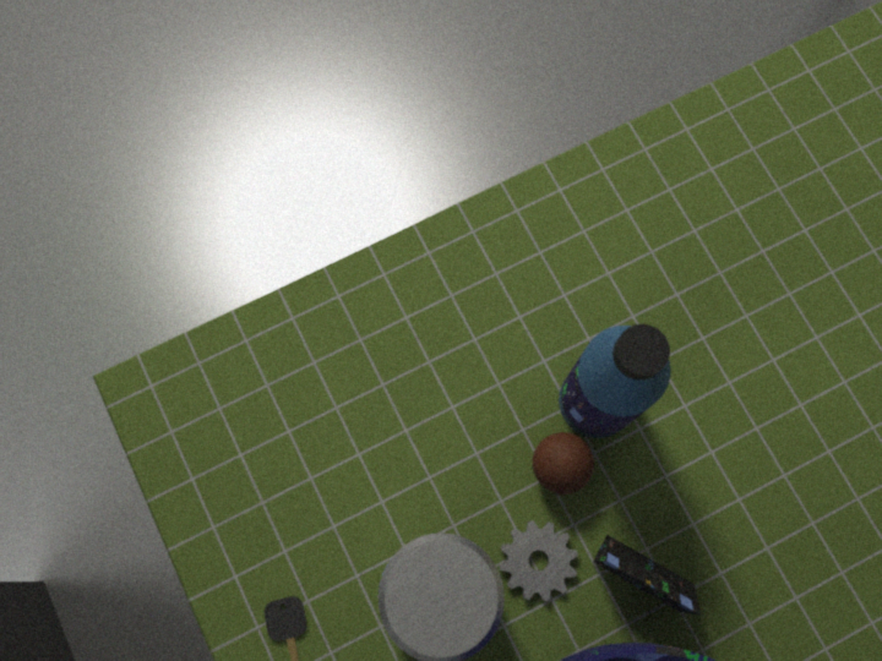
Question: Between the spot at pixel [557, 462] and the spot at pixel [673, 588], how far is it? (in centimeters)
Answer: 11.2 centimetres

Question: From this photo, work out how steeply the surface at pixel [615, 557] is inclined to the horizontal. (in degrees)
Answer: 67 deg

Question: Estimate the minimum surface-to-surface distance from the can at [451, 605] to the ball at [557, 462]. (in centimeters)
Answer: 6.4 centimetres

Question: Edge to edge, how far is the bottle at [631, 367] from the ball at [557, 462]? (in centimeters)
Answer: 0.7 centimetres

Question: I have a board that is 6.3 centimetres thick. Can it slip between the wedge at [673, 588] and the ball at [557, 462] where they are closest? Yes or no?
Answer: no

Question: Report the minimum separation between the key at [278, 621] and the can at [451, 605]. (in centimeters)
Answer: 5.7 centimetres

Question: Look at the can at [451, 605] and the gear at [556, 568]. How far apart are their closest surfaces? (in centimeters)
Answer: 0.7 centimetres

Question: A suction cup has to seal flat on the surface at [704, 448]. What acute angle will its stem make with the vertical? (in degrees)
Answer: 0 deg

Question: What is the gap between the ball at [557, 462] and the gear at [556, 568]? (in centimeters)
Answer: 2.1 centimetres

